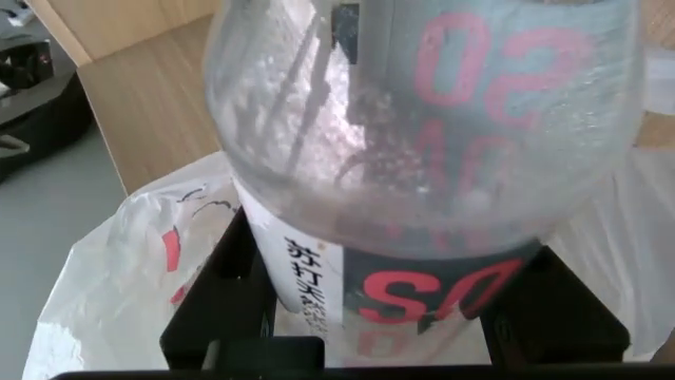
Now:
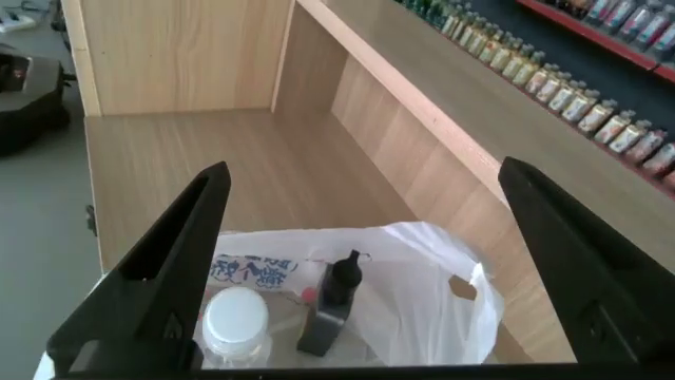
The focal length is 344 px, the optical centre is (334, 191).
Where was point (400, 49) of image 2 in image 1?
out of view
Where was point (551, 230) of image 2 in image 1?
on the gripper
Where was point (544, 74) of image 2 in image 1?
out of view
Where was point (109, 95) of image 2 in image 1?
[86, 29]
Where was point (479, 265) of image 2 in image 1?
out of view
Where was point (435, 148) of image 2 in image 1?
out of view
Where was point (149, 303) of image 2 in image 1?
on the gripper
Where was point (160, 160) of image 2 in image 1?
[170, 90]
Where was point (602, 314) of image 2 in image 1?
on the gripper
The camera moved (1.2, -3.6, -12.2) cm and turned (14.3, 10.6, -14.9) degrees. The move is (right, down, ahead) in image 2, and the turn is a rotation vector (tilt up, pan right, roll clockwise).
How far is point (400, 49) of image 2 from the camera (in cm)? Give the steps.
Match in image 1: out of view, so can't triangulate
Depth by eye ≈ 41.8 cm
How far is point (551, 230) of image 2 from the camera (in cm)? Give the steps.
Match in image 1: it moves with the camera, so can't triangulate
Depth by eye ≈ 9.2 cm
